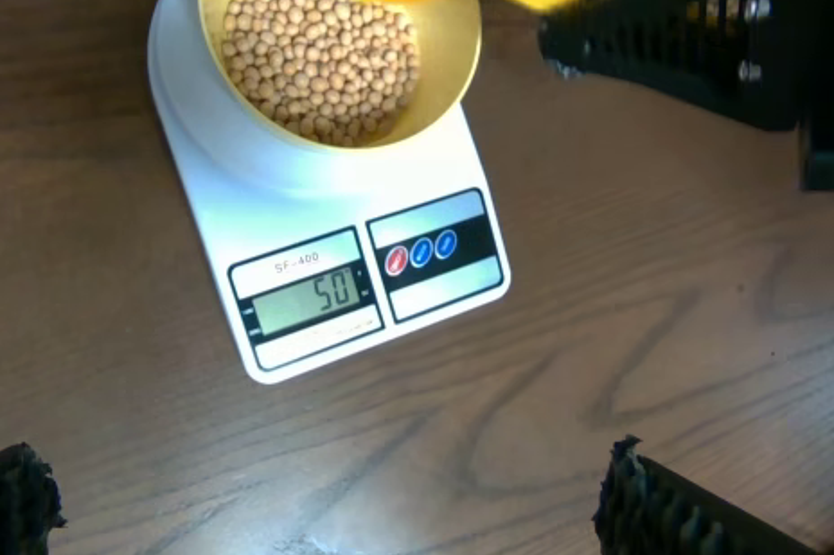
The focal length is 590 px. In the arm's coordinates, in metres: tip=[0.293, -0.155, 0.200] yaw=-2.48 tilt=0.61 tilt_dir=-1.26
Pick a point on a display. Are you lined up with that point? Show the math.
Display: at (324, 293)
Spot straight below the gripper: (232, 393)
Gap right in the picture: about 0.043 m
Gap up in the picture: about 0.050 m
Picture right, in the arm's axes = (cos(yaw), sin(yaw)) = (cos(-2.48), sin(-2.48)) = (-0.789, -0.614)
Picture up, in the arm's axes = (-sin(yaw), cos(yaw)) = (0.614, -0.789)
Move = gap right * picture right + gap up * picture up = 0.043 * (-0.789, -0.614) + 0.050 * (0.614, -0.789) = (-0.003, -0.066) m
New position = tip + move = (0.293, -0.155) + (-0.003, -0.066) = (0.290, -0.221) m
Length of the move = sqrt((-0.003)^2 + (-0.066)^2) = 0.066 m
Lined up (within 0.02 m)? 0.066 >= 0.02, so no
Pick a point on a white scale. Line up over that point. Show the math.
White scale: at (353, 239)
Spot straight below the gripper: (232, 393)
Gap right in the picture: about 0.055 m
Gap up in the picture: about 0.077 m
Picture right, in the arm's axes = (cos(yaw), sin(yaw)) = (cos(-2.48), sin(-2.48)) = (-0.789, -0.614)
Picture up, in the arm's axes = (-sin(yaw), cos(yaw)) = (0.614, -0.789)
Move = gap right * picture right + gap up * picture up = 0.055 * (-0.789, -0.614) + 0.077 * (0.614, -0.789) = (0.004, -0.095) m
New position = tip + move = (0.293, -0.155) + (0.004, -0.095) = (0.297, -0.250) m
Length of the move = sqrt(0.004^2 + (-0.095)^2) = 0.095 m
Lined up before the move (within 0.02 m)? 0.095 >= 0.02, so no
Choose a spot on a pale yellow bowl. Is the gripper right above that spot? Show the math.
Pale yellow bowl: at (444, 15)
Spot straight below the gripper: (232, 393)
Gap right in the picture: about 0.085 m
Gap up in the picture: about 0.174 m
Picture right, in the arm's axes = (cos(yaw), sin(yaw)) = (cos(-2.48), sin(-2.48)) = (-0.789, -0.614)
Picture up, in the arm's axes = (-sin(yaw), cos(yaw)) = (0.614, -0.789)
Move = gap right * picture right + gap up * picture up = 0.085 * (-0.789, -0.614) + 0.174 * (0.614, -0.789) = (0.040, -0.189) m
New position = tip + move = (0.293, -0.155) + (0.040, -0.189) = (0.333, -0.344) m
Length of the move = sqrt(0.040^2 + (-0.189)^2) = 0.193 m
Lined up (within 0.02 m)? 0.193 >= 0.02, so no
